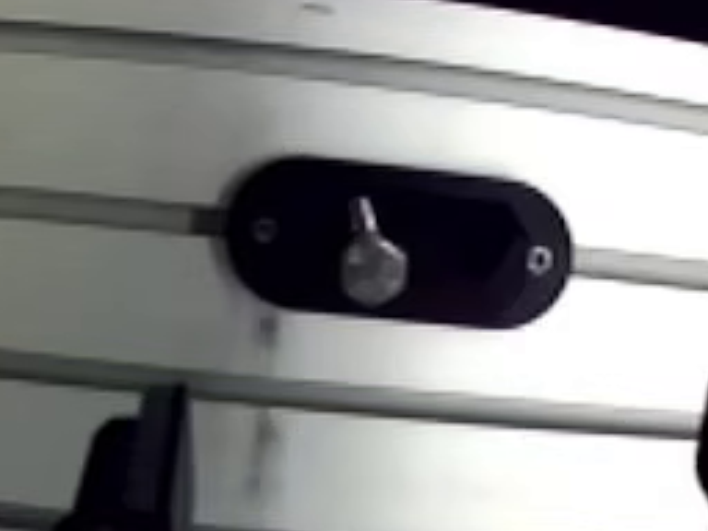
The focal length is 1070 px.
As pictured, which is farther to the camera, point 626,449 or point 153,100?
point 626,449

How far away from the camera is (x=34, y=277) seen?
0.310 meters

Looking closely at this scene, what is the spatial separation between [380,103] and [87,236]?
0.096 metres

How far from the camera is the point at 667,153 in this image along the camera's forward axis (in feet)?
1.072

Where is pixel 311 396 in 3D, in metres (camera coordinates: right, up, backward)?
(-0.013, -0.041, -0.329)

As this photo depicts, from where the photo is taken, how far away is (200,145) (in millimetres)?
311

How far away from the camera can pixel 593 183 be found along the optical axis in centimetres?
32.6

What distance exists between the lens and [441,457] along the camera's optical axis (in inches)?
13.02

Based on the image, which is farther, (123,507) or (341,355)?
(341,355)

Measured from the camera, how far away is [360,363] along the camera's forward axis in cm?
32.3

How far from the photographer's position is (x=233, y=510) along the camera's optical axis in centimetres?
32.4

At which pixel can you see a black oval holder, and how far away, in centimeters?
(468,255), 31.1 centimeters

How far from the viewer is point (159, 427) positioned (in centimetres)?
14.7

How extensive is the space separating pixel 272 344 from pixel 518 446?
0.280 ft

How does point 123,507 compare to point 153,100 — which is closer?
point 123,507

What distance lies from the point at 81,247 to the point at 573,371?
6.20 inches

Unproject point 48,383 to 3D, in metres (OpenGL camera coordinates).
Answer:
(-0.093, -0.036, -0.315)

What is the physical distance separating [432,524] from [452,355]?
55 millimetres
